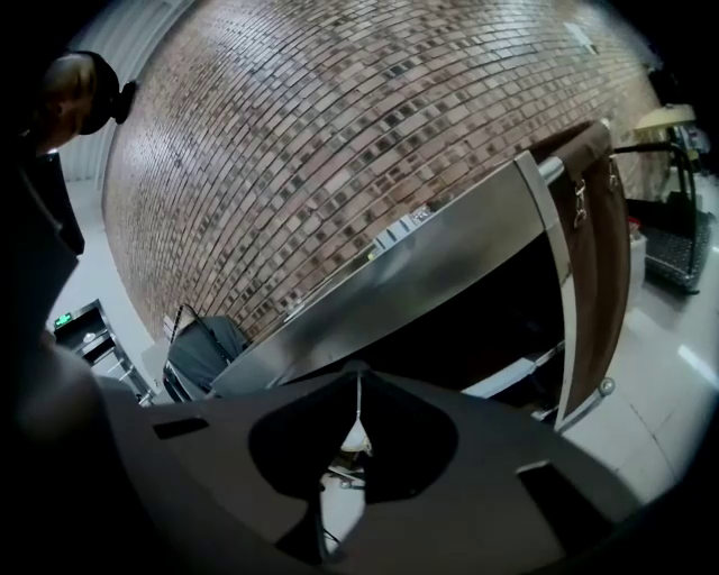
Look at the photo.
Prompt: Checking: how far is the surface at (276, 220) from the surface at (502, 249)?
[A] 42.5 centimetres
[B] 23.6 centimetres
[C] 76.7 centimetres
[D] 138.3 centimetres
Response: [C]

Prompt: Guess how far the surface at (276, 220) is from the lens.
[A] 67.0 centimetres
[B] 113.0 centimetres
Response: [A]

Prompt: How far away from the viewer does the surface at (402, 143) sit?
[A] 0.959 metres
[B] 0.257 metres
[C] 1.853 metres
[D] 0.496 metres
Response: [D]

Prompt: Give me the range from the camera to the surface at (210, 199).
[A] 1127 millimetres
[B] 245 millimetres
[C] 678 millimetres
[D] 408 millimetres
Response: [C]

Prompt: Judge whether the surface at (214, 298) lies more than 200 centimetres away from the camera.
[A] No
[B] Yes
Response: [A]

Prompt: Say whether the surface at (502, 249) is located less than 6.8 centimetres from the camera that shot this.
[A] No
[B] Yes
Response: [A]

